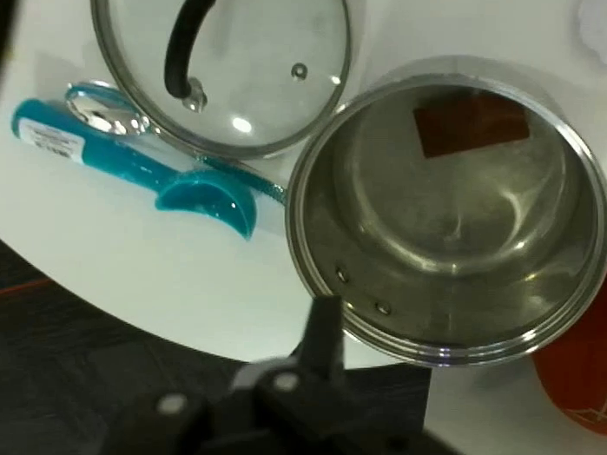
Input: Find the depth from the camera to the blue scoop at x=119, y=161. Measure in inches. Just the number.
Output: 18.5
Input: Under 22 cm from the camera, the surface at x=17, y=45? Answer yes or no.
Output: No
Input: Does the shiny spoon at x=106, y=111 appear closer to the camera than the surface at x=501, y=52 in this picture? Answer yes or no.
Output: No
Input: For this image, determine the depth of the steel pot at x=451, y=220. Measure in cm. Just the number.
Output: 44.1
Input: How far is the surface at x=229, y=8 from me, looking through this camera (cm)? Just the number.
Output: 41.8
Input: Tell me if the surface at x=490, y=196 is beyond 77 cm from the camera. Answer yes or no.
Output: No
